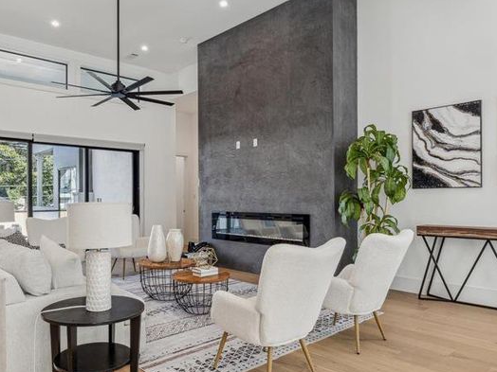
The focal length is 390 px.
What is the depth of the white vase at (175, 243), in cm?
439.8
